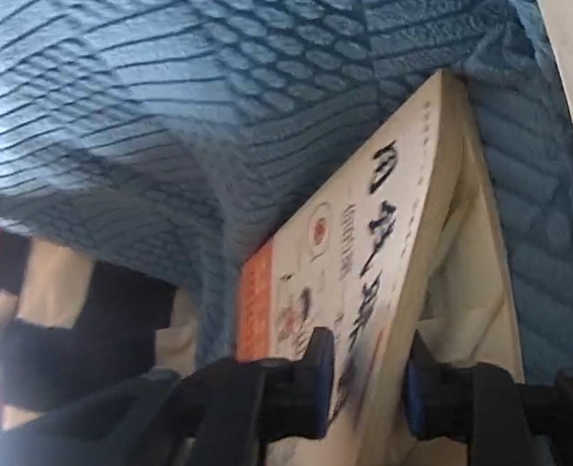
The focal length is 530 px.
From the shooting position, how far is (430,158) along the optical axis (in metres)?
0.133

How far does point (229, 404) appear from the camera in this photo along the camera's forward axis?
0.081m

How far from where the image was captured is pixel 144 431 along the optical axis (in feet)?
0.237

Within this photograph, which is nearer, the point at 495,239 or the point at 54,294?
the point at 495,239

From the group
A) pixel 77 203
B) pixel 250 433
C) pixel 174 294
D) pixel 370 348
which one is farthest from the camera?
pixel 174 294

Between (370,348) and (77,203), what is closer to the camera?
(370,348)

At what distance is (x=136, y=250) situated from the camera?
0.374 m

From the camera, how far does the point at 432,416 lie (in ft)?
0.296

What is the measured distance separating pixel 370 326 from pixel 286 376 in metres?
0.037

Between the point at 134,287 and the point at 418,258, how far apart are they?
33.1cm

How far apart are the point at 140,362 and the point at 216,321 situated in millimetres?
107

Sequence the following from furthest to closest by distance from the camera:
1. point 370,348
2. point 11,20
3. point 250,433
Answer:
point 11,20, point 370,348, point 250,433

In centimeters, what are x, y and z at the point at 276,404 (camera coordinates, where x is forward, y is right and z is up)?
(9.1, -0.2, -3.1)

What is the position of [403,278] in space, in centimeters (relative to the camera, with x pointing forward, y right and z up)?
(12.3, 2.8, -1.1)

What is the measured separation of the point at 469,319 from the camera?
124 mm

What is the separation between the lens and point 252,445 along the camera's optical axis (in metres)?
0.069

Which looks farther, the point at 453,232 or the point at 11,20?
the point at 11,20

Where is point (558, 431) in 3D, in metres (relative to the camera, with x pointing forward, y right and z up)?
(0.076, 0.046, -0.035)

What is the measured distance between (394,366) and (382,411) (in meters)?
0.011

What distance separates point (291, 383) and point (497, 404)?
39 mm

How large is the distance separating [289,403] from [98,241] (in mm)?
314

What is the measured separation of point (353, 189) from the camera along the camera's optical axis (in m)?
0.168

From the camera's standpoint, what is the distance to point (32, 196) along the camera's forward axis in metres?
0.336
